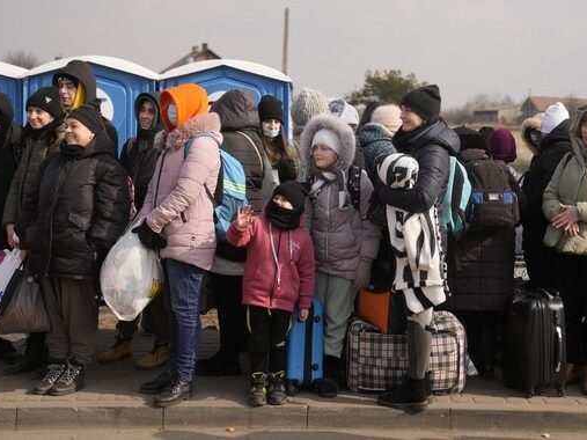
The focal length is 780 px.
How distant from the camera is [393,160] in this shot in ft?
14.6

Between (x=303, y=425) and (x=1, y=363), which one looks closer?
(x=303, y=425)

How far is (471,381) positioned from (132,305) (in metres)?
2.26

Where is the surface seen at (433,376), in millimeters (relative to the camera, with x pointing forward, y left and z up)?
(4780, -859, -962)

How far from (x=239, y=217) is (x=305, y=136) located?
0.73 meters

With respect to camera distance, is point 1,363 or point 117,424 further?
point 1,363

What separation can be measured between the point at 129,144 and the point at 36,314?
5.00 ft

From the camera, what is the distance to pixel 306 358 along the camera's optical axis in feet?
15.9

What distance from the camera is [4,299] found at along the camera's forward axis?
196 inches

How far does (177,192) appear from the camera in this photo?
4.57m

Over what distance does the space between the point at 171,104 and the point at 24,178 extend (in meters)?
1.12

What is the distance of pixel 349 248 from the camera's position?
15.8 feet

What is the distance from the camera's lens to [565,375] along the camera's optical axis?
4831 millimetres

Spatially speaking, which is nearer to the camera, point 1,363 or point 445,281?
point 445,281

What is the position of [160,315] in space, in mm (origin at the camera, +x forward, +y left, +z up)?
(5533, 934, -671)

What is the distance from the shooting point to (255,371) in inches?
188

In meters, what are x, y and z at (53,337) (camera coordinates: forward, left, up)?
(5.00, 1.51, -0.74)

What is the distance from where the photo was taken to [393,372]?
4.83 meters

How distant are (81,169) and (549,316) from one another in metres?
2.99

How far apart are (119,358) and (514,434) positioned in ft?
9.27

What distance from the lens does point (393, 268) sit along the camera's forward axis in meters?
4.62
